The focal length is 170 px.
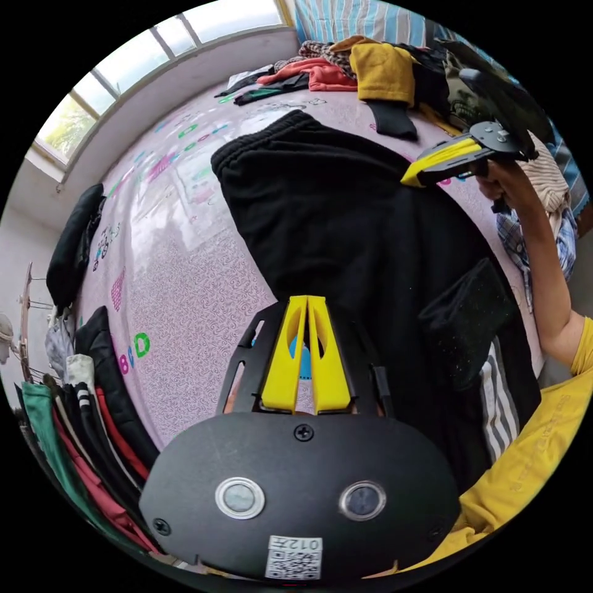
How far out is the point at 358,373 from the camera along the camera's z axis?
0.072 meters

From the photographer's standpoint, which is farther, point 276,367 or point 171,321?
point 171,321

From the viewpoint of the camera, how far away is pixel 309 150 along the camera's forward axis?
0.162 m

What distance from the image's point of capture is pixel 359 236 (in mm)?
162

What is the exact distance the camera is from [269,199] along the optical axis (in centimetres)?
17.1

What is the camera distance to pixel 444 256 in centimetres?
14.4

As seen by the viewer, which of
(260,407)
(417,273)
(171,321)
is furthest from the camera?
(171,321)

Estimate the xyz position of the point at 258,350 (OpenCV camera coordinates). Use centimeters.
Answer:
(-2.1, 2.4, 8.2)

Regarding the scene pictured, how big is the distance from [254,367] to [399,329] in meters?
0.131

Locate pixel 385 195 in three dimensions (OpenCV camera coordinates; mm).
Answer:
(97, -122, 164)

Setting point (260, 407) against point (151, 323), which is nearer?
point (260, 407)

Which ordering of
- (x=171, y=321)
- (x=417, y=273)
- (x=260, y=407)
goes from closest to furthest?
1. (x=260, y=407)
2. (x=417, y=273)
3. (x=171, y=321)

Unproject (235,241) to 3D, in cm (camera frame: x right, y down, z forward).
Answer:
(-8.0, -7.5, 19.8)

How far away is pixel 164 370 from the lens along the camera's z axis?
181mm

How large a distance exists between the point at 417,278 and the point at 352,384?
0.136m

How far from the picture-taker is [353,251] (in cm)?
16.1

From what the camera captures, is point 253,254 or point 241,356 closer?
point 241,356

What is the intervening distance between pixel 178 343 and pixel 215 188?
23.9 centimetres

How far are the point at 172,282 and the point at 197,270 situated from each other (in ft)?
0.161

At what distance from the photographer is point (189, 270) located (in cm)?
20.0

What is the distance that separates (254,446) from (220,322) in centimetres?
16.1

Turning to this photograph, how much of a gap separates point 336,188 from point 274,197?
0.229 ft

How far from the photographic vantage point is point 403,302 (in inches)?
5.81
